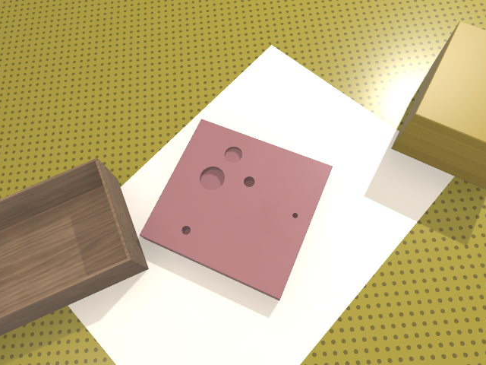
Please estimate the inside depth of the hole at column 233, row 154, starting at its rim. about 0.5 cm
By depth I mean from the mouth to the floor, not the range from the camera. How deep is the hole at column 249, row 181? about 1.2 cm
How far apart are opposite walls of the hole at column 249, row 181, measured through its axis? about 1.2 cm
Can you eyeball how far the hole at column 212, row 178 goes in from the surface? about 0.8 cm
